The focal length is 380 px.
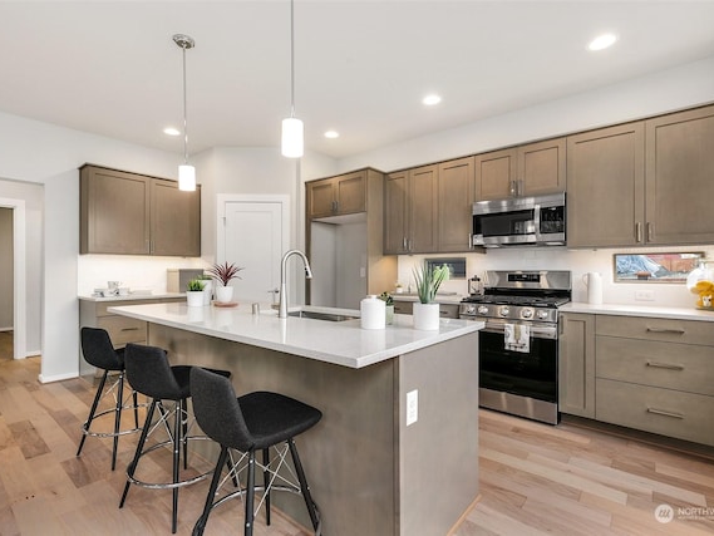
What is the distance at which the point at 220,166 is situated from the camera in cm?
480

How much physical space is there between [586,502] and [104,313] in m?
4.37

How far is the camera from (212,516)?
1.88 metres

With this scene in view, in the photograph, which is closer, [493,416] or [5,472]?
[5,472]

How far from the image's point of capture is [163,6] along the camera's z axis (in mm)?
2255

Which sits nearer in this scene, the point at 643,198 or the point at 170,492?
the point at 170,492

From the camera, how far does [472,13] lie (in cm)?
235

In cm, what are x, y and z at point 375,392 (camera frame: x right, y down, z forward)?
(7, 49, 151)

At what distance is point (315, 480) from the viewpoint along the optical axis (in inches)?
68.6

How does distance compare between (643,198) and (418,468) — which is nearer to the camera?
(418,468)

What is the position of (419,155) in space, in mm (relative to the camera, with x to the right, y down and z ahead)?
(728, -1321, 4511)

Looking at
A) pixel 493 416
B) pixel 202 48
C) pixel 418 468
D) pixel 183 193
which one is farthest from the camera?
pixel 183 193

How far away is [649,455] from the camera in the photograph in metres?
2.58

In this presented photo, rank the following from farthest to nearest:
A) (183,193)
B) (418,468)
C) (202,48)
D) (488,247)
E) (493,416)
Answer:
(183,193)
(488,247)
(493,416)
(202,48)
(418,468)

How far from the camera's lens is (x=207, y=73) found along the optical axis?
9.94ft

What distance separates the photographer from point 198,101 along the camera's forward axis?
3518 millimetres

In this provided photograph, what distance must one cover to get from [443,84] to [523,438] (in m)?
2.84

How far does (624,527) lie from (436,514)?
95 centimetres

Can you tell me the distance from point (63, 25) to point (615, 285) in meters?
4.47

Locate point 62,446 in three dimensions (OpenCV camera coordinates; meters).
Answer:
(-2.01, 1.21, 2.56)

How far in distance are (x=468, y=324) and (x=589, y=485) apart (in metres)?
1.21

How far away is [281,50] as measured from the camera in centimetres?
273

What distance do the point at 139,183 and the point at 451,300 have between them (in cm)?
378
